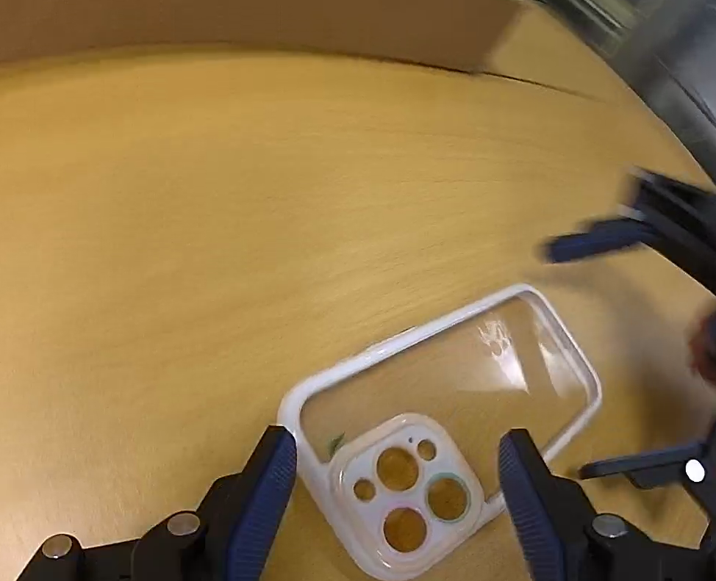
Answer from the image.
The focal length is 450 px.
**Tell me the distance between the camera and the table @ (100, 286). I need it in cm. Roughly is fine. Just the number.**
15

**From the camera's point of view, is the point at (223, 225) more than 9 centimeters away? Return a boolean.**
true

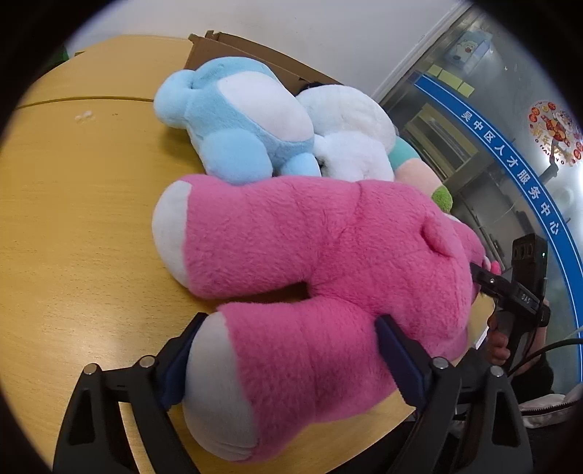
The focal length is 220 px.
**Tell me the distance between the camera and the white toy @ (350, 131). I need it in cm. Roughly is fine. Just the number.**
23

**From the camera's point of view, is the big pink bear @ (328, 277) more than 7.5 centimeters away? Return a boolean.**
true

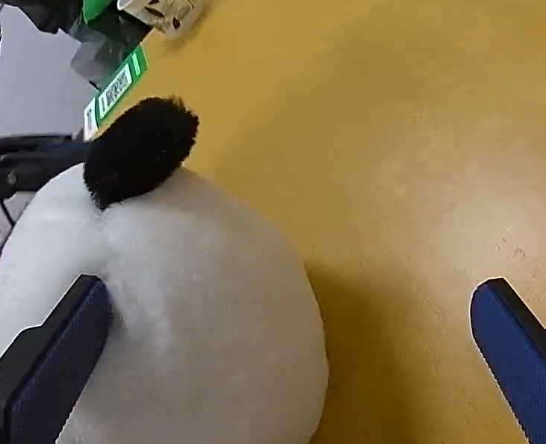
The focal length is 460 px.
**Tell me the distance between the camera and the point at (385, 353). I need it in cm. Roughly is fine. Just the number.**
16

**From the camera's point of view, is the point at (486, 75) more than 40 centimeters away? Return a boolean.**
false

